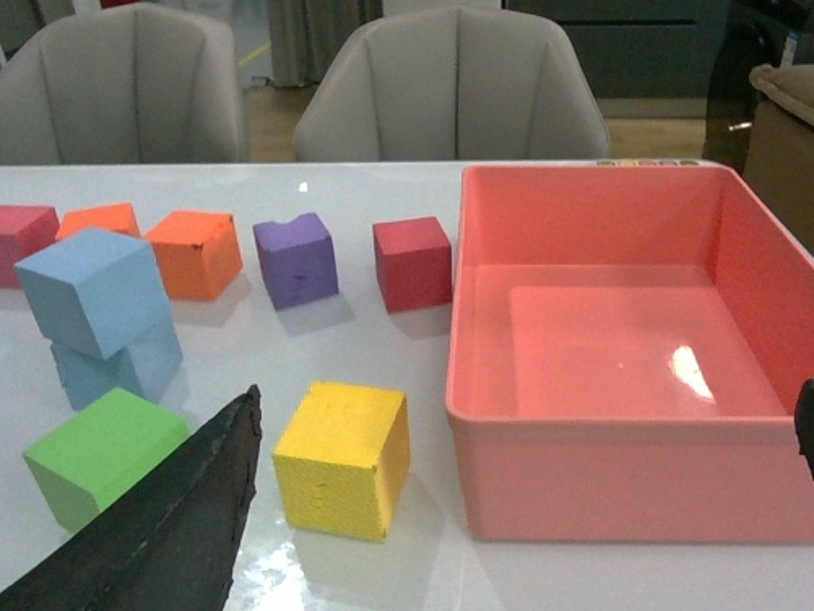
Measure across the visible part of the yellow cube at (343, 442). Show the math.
True size: about 8.6 cm
Opposite edges: (329, 533), (353, 386)
Apparent size = sqrt((353 - 329)^2 + (533 - 386)^2) = 149 px
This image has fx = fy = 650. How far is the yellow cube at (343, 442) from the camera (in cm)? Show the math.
Depth = focal length * true size / apparent size = 650 * 8.6 / 149 = 37.5 cm
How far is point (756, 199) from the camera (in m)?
0.529
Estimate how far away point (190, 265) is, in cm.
57.2
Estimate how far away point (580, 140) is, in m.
0.959
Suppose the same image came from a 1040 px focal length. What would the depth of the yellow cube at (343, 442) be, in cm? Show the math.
Depth = focal length * true size / apparent size = 1040 * 8.6 / 149 = 60.0 cm
